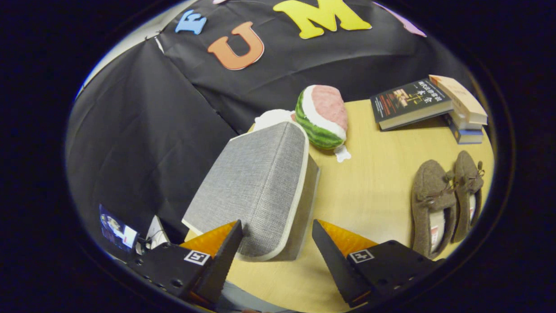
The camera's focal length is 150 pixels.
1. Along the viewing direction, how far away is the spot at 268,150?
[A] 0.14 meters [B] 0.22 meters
B
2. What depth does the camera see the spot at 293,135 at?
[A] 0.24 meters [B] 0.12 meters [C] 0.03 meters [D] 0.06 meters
A
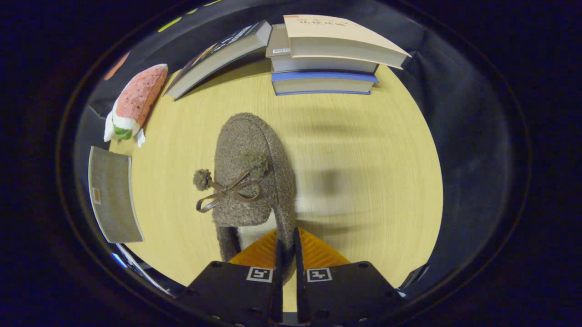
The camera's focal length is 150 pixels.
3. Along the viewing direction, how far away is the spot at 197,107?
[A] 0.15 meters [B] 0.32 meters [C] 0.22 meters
C
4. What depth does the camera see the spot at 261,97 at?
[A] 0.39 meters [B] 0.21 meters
B
